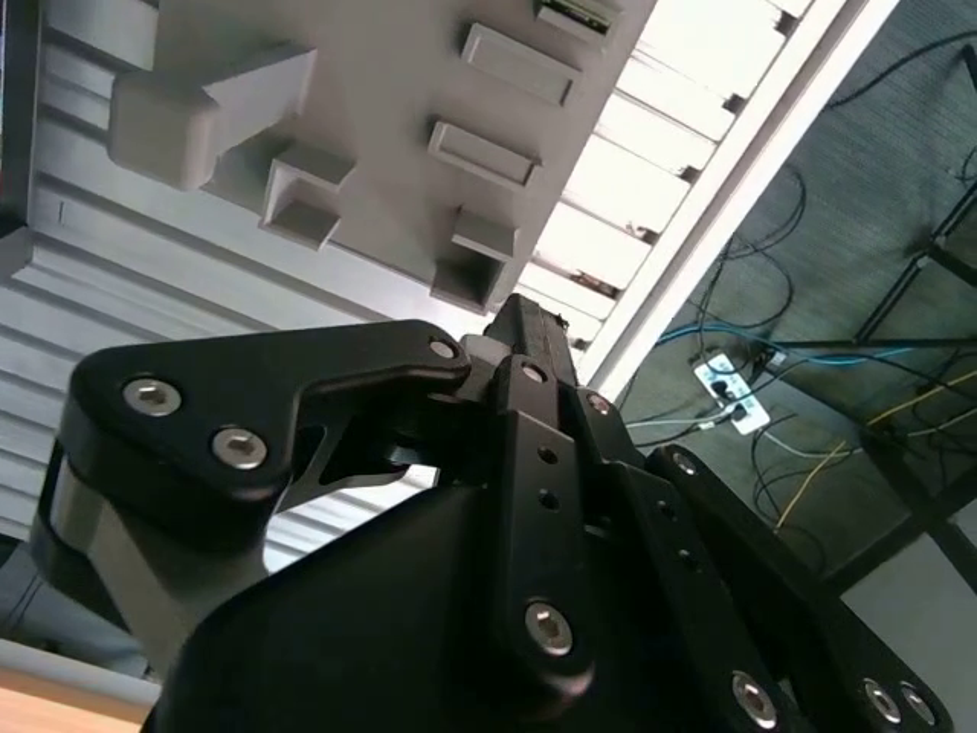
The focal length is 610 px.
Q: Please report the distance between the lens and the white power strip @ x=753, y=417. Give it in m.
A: 1.376 m
